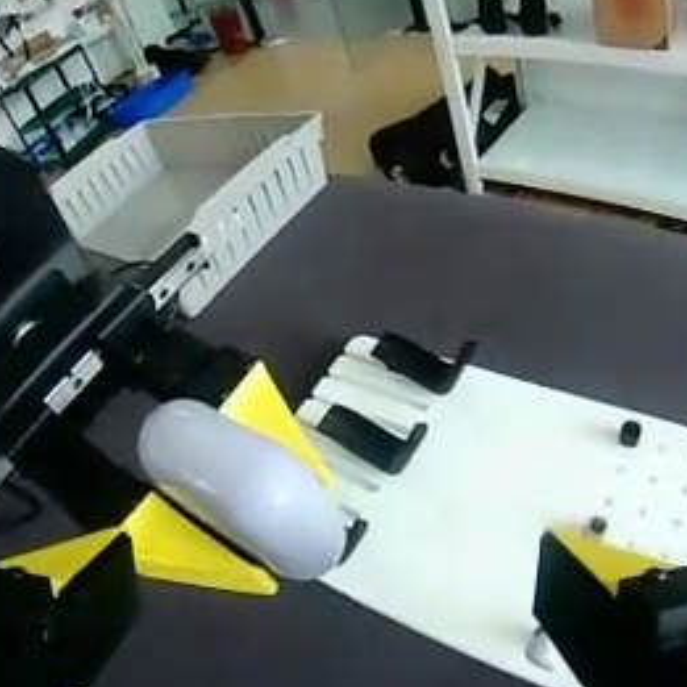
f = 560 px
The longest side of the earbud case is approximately 0.05 m.
